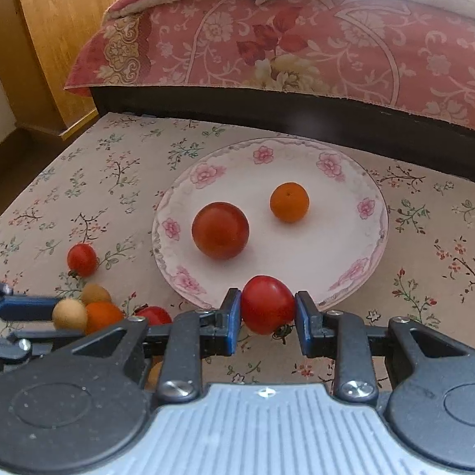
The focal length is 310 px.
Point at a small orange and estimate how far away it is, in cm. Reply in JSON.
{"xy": [289, 203], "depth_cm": 24.5}
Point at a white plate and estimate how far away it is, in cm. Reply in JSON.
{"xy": [375, 237], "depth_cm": 21.4}
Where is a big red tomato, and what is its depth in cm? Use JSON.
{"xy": [219, 230], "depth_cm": 21.9}
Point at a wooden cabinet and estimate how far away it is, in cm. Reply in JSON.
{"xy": [57, 35], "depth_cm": 55.5}
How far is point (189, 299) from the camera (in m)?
0.192
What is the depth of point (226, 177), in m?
0.290
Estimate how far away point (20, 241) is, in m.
0.279
